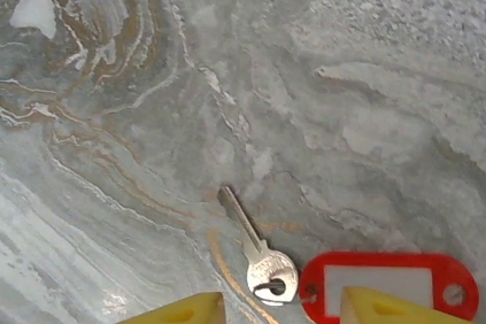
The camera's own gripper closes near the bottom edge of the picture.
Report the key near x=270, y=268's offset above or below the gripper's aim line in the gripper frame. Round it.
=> 2 cm down
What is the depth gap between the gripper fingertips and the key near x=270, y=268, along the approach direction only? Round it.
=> ~4 cm
